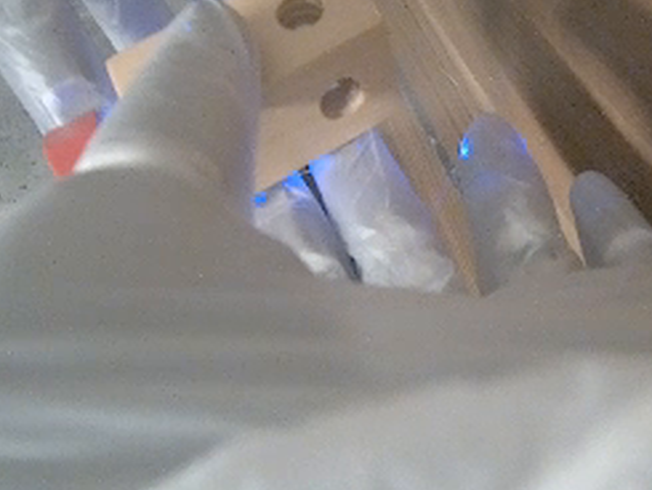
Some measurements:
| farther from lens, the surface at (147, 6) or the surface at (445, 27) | surface at (445, 27) |
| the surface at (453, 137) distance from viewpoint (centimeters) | 37 |
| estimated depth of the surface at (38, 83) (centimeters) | 16 |
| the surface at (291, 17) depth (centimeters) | 13 |
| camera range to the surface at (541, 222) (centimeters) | 12 |
